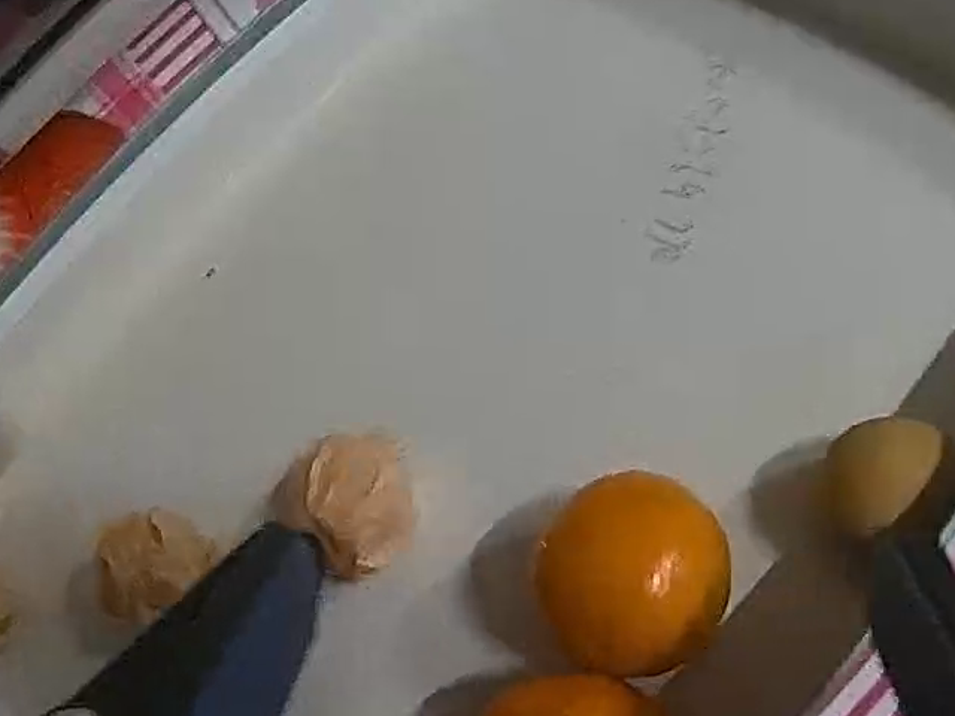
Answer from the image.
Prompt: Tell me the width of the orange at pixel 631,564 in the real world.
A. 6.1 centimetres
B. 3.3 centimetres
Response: B

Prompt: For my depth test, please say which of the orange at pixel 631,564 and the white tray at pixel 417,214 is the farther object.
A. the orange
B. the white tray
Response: B

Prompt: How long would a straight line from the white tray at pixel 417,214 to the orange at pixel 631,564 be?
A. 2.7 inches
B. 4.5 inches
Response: B

